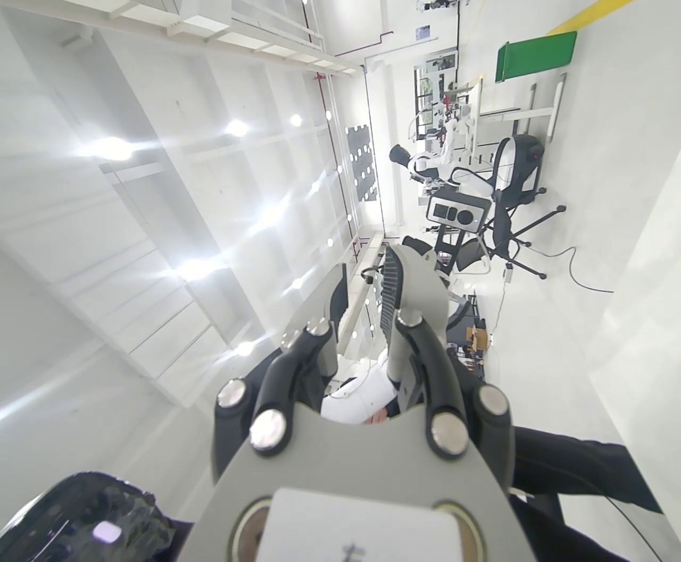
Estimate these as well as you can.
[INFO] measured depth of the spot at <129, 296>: 507.2 cm
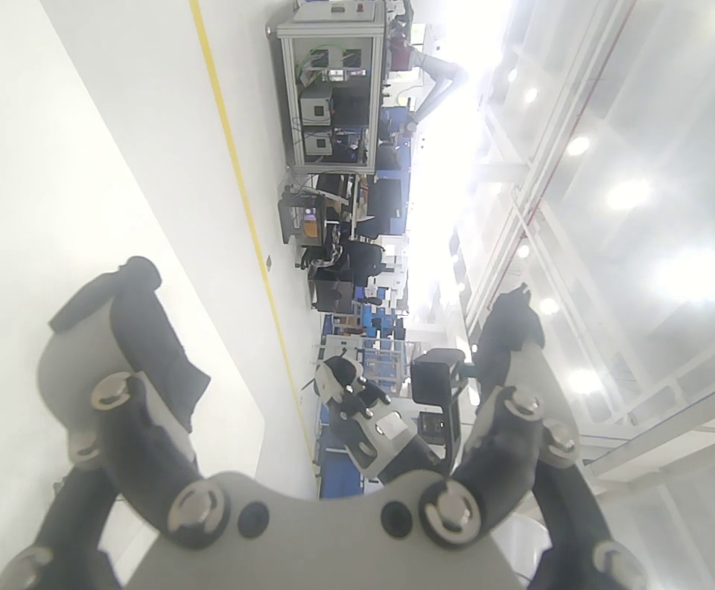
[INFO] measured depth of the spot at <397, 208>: 372.0 cm
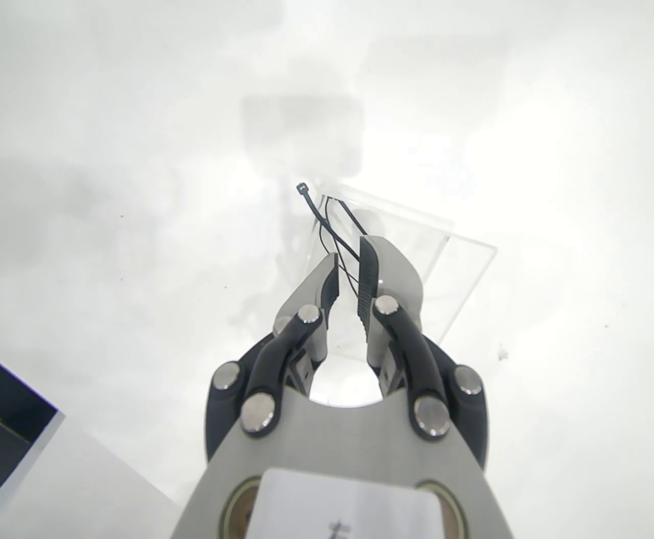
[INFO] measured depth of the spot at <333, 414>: 6.1 cm
